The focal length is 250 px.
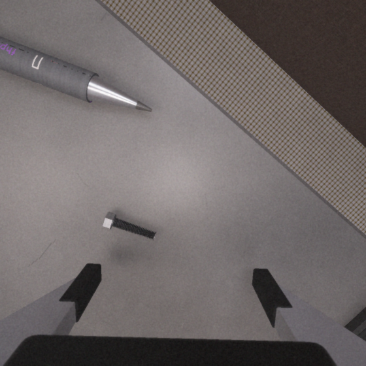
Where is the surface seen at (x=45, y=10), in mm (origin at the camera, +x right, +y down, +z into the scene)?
(-62, -78, 113)

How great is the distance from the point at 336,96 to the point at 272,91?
175 millimetres

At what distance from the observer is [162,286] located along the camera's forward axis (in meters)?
0.137

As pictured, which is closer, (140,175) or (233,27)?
(140,175)

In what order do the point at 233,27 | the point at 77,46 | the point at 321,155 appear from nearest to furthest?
the point at 77,46, the point at 233,27, the point at 321,155

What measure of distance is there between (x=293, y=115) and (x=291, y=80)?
0.350 feet

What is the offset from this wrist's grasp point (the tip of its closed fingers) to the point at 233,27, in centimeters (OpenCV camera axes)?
(15.2, -50.8, 62.0)

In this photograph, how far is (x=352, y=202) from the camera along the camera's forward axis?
837 millimetres

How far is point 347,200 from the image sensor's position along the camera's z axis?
0.837m

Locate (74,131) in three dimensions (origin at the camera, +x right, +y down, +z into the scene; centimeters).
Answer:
(-5.4, -2.6, 12.2)

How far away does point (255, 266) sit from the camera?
13.5 centimetres

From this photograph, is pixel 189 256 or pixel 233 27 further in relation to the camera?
pixel 233 27

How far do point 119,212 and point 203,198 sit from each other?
1.75 inches

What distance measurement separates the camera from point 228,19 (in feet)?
2.424

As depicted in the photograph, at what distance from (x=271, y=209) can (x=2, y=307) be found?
158mm

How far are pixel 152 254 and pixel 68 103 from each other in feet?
0.286

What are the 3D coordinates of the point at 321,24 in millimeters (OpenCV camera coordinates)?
(280, -322, 504)

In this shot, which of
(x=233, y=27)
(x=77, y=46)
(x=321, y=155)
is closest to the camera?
(x=77, y=46)

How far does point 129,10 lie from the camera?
0.735 m

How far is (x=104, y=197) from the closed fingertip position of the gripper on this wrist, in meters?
0.054

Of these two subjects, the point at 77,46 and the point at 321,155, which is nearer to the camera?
the point at 77,46

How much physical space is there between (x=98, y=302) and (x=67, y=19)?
0.144m

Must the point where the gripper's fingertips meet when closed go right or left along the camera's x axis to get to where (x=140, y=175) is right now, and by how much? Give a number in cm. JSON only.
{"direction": "left", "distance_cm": 1.9}

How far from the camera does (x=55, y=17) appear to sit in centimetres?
11.3

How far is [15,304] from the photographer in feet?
0.458

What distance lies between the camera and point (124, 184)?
127mm
